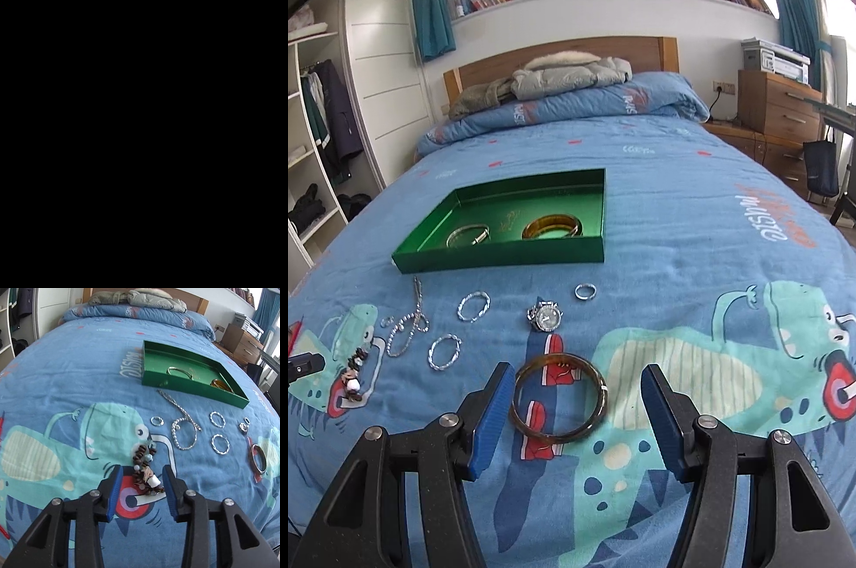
Looking at this photo, is pixel (168, 406) or pixel (53, 477) farther from where the picture was taken?
pixel (168, 406)

Pixel (117, 532) is how far from the camera? Roughly is fine.
119 millimetres

Give me the depth of pixel (244, 438). Roughly is fine.
226 millimetres

